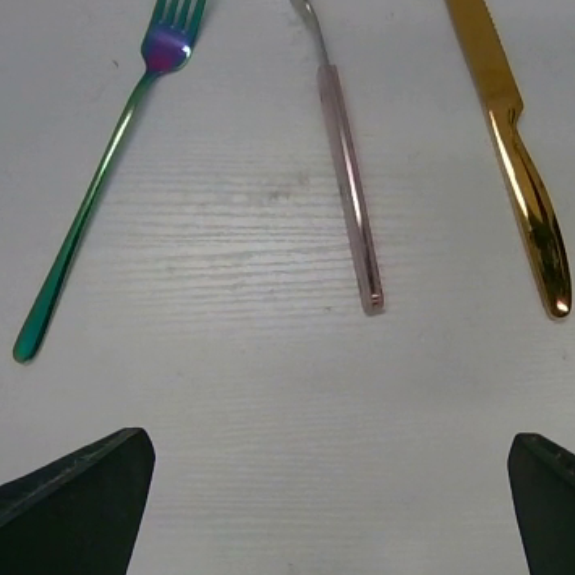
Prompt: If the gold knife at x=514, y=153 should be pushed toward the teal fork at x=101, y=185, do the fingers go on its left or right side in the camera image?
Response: right

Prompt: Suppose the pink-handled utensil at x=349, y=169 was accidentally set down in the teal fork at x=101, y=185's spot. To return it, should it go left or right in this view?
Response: right

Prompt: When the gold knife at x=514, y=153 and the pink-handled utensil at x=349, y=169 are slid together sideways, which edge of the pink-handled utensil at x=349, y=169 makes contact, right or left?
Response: right

